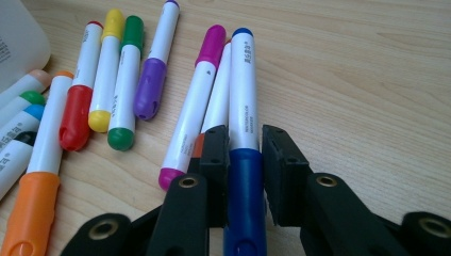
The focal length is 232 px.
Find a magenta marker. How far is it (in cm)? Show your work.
Location: (193, 100)
Edge pixels: (183, 104), (204, 111)
Size in pixels = √((204 − 183)² + (111 − 104)²) = 22 px
Actual size ≈ 1.3 cm
Depth = focal length × actual size / size in pixels = 232 × 1.3 / 22 = 13.7 cm
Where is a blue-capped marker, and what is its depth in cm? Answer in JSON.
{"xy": [244, 80], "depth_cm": 11.7}
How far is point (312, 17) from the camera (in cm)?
20.1
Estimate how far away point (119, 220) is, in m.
0.058
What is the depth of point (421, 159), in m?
0.123
